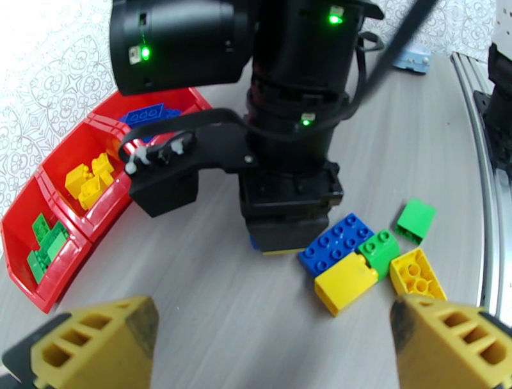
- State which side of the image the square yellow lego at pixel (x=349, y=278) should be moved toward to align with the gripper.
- left
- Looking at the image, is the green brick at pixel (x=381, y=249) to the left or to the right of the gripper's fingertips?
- right
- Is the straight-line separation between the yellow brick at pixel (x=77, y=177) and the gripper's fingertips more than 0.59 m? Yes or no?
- no
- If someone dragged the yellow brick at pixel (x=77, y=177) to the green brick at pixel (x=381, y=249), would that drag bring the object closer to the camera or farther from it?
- closer
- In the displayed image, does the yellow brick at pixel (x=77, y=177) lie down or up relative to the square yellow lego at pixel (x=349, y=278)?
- up
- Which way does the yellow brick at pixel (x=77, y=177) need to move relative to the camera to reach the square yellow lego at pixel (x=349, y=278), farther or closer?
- closer
